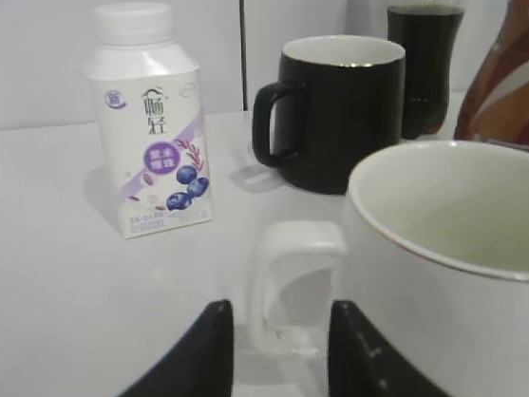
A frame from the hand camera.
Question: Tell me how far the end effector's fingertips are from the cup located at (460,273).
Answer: 48 mm.

